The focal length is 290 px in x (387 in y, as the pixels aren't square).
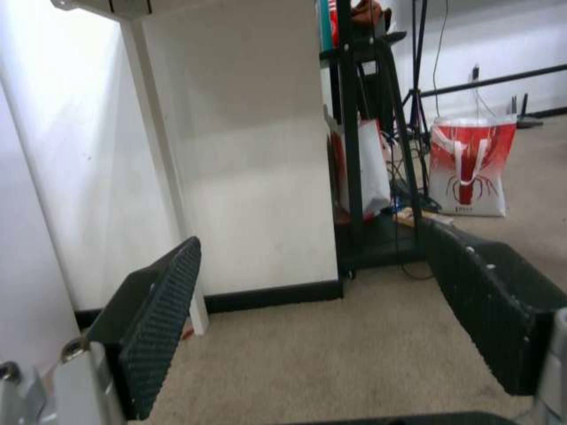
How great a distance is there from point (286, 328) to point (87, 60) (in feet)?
2.69

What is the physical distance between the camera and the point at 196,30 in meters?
0.77

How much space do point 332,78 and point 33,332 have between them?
132.3cm

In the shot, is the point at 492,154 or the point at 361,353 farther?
the point at 492,154

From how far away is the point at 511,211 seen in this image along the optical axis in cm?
123.7

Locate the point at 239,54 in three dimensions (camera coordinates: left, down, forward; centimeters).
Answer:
(12.4, -33.5, 77.6)

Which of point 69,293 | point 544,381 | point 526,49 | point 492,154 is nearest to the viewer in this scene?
point 544,381

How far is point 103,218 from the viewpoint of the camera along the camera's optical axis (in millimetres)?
927

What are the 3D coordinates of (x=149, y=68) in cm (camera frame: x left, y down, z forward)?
(34.0, -28.3, 71.1)

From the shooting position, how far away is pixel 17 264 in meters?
0.81

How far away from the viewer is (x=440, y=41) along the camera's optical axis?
2.64 m

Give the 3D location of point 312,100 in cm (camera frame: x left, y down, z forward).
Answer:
(-7.7, -24.7, 79.6)

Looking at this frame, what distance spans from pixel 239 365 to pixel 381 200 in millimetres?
682

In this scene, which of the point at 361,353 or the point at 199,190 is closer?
the point at 361,353

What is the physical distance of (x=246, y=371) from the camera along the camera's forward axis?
755mm

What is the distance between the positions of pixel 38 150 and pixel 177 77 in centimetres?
49.7

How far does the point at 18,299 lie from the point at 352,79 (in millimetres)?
1086

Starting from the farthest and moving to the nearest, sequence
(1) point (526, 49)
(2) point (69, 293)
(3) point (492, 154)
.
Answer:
(1) point (526, 49) → (3) point (492, 154) → (2) point (69, 293)

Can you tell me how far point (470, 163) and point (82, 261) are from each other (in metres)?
1.51

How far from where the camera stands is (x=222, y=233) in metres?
0.91

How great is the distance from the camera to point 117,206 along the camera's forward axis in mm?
915

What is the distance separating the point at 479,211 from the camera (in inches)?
48.54

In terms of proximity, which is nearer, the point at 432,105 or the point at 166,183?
the point at 166,183
